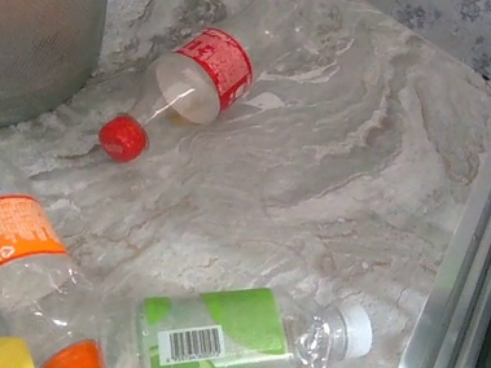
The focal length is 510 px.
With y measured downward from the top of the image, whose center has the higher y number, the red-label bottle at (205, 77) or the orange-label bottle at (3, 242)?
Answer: the orange-label bottle
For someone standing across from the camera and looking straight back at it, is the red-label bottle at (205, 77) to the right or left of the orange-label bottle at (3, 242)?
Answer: left
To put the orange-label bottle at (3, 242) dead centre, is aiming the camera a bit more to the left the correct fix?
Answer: yes
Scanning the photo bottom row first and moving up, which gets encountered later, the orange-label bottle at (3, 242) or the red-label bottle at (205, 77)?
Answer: the red-label bottle
